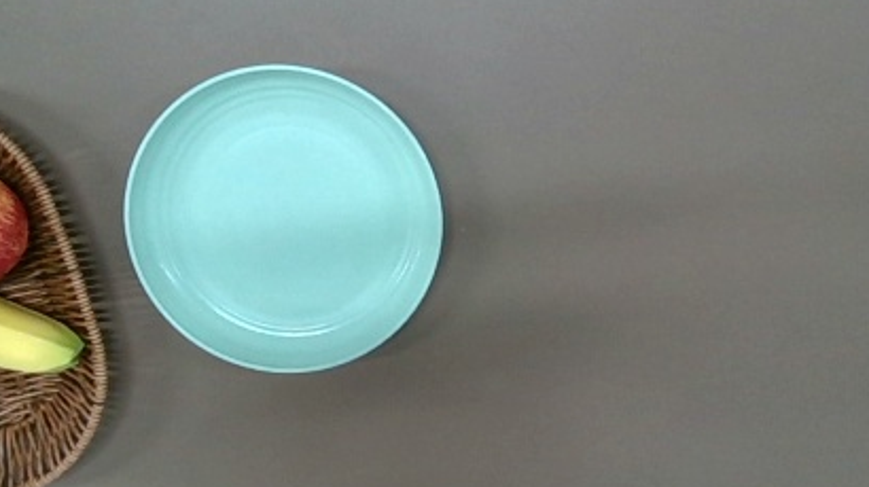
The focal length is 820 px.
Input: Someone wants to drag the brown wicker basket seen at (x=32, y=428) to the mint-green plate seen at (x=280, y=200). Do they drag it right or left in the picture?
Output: right
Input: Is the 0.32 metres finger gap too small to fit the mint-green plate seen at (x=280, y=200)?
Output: no
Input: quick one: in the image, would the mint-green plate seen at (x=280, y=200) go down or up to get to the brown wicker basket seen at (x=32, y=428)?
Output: down
